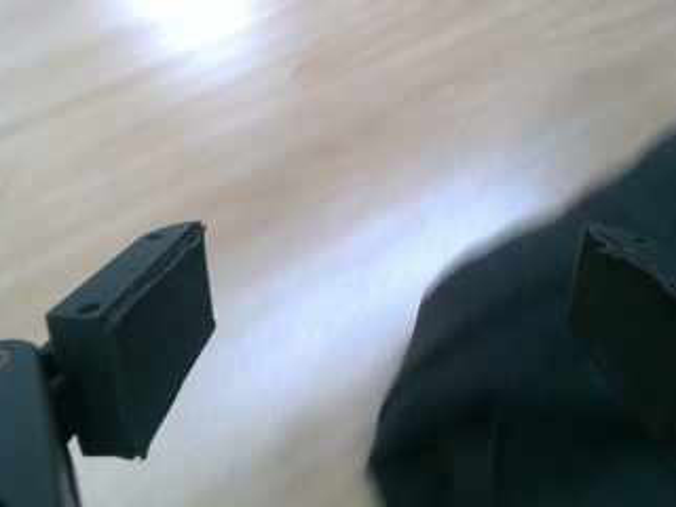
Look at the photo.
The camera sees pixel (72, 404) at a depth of 7 centimeters.
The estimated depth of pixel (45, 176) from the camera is 25 centimeters.
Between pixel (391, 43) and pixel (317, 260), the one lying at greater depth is pixel (391, 43).
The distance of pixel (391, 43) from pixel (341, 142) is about 8 centimeters.
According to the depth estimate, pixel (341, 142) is 25 centimeters from the camera.
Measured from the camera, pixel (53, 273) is 23 centimeters away.
